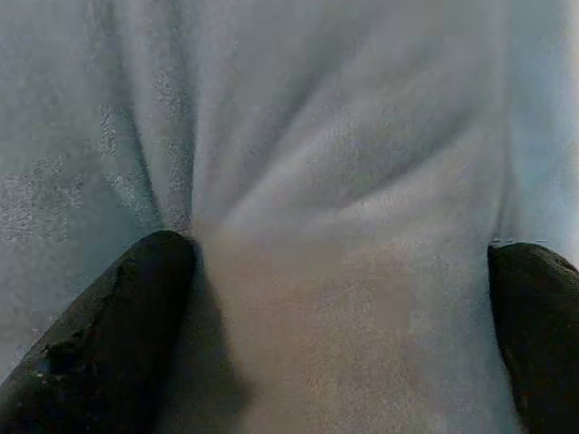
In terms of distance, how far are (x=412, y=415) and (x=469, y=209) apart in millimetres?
42

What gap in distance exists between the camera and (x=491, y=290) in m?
0.09

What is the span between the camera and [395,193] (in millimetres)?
87

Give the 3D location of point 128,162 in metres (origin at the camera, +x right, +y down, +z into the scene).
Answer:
(-0.034, -0.012, 0.094)

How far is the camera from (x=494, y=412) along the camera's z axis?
79mm

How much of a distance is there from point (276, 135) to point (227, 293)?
0.114ft

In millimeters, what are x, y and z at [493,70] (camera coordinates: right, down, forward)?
(43, -31, 90)

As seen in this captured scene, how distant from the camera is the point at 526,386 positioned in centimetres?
7.8

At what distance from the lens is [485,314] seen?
3.34 inches

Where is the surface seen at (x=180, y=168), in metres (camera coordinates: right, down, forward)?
(-0.023, -0.010, 0.095)

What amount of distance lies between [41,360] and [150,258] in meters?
0.03

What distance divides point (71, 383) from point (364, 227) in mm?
56

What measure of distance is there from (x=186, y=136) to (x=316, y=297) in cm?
4.3

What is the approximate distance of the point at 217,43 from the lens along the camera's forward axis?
0.286 ft

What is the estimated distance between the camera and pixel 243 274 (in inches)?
3.67

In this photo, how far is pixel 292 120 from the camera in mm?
90

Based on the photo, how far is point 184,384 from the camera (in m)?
0.09
